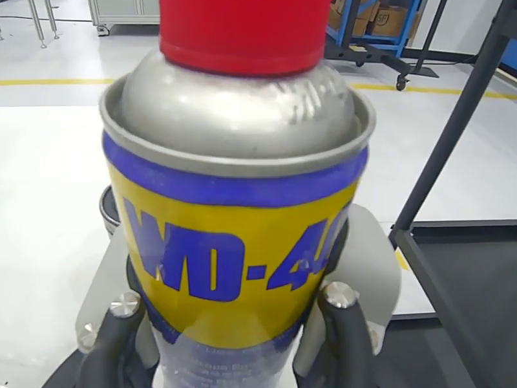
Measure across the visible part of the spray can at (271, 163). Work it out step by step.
True size ≈ 5.5 cm
Edges: (108, 163), (365, 163)
Size in pixels = 365 - 108 = 257 px
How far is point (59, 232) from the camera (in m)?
0.24
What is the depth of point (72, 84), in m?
2.07
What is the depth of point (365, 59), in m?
2.33
